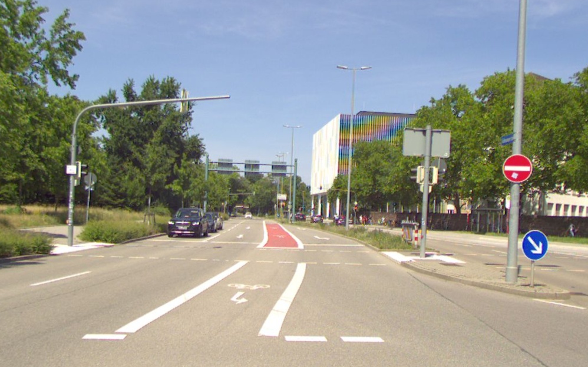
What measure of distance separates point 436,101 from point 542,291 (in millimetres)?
72626

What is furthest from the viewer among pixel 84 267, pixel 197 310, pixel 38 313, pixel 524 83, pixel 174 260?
pixel 524 83

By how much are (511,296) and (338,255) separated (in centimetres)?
1025

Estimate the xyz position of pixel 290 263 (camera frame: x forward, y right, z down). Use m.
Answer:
(17.56, -0.14, 2.32)

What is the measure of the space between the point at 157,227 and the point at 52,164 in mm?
7355

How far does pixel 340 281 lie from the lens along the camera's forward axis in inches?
514

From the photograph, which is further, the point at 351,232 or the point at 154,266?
the point at 351,232

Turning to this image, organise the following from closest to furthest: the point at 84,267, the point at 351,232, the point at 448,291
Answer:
the point at 448,291 < the point at 84,267 < the point at 351,232

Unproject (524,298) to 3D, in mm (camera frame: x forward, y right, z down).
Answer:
(10941, 4157, 2026)

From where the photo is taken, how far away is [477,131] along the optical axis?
66.3 meters

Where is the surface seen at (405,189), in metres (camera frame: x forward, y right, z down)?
(81.75, 15.03, 0.83)

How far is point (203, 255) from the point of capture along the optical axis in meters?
19.4

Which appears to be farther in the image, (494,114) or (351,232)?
(494,114)

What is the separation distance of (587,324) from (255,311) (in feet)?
15.3

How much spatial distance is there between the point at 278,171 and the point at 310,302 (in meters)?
60.9

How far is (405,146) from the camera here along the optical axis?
21.5 m

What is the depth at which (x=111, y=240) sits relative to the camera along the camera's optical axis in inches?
981

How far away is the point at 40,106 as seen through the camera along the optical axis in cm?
3497

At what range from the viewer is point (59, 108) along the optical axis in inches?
1412

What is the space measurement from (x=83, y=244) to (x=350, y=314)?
54.5ft

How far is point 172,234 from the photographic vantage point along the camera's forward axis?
32294 millimetres

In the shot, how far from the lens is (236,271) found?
48.5 feet
